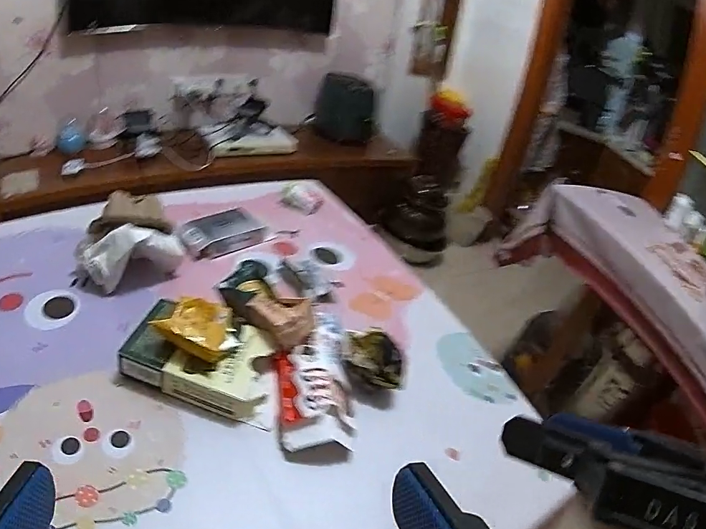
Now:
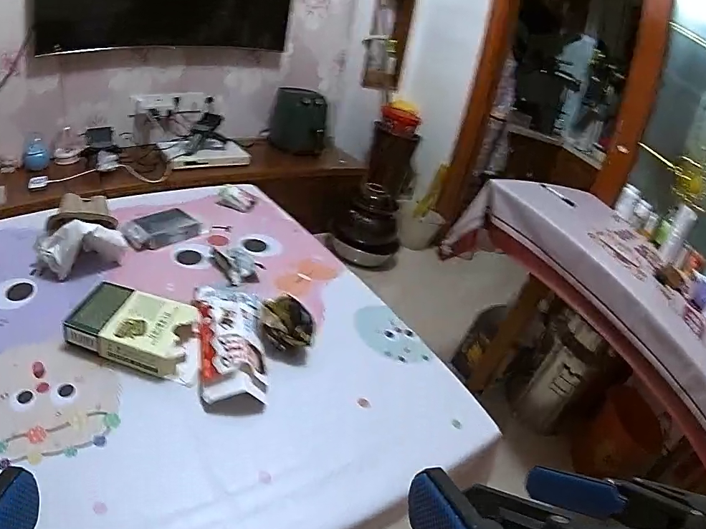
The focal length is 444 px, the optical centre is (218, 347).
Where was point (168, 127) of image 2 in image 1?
[209, 111]
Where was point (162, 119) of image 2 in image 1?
[203, 102]
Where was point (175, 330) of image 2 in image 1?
[252, 363]
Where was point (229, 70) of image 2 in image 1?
[273, 53]
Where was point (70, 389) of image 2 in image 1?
[125, 438]
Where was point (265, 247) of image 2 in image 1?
[336, 259]
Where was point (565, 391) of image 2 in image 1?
[611, 406]
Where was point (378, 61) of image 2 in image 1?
[426, 48]
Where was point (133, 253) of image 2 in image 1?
[190, 262]
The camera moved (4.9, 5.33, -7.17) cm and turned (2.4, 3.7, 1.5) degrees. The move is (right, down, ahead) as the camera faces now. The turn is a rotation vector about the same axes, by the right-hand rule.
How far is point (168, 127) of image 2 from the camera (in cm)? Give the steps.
In image 1: (209, 111)
Lens distortion: too large to triangulate
Depth by eye ≈ 171.3 cm
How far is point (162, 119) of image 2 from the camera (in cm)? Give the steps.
In image 1: (203, 102)
Lens distortion: too large to triangulate
Depth by eye ≈ 168.7 cm
